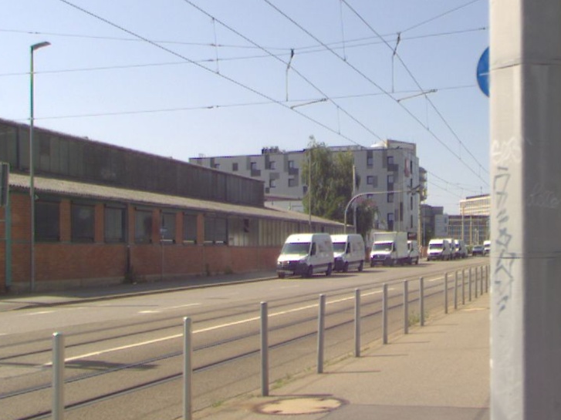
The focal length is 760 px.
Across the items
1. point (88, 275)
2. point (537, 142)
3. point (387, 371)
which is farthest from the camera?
point (88, 275)

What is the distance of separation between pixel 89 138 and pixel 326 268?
15909mm

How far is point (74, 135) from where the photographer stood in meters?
44.2

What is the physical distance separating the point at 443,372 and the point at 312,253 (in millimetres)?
36535

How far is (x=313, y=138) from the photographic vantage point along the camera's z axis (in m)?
80.0

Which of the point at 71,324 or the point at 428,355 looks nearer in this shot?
the point at 428,355

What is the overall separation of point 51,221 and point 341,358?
23319mm

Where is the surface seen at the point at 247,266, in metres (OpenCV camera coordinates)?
(-2.12, 3.58, 49.73)

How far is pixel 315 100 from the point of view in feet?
73.5

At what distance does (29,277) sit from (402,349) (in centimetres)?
2268

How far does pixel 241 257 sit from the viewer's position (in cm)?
4910

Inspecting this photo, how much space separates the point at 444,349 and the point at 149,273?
29.6 meters

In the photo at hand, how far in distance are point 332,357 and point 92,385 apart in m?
3.53

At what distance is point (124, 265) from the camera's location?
3644cm

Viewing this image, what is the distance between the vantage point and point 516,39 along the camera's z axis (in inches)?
121

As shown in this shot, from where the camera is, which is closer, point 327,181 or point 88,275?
point 88,275

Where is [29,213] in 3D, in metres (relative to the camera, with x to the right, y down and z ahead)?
(-9.72, 0.18, 30.46)

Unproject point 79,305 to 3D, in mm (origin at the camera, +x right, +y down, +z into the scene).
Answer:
(-6294, 2944, 24419)

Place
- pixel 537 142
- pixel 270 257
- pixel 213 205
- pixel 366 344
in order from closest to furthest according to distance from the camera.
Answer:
pixel 537 142 < pixel 366 344 < pixel 213 205 < pixel 270 257

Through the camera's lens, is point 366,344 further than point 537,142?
Yes

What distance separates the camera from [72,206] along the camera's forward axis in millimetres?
32970

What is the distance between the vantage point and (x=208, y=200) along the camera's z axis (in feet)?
174

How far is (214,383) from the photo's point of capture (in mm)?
8667
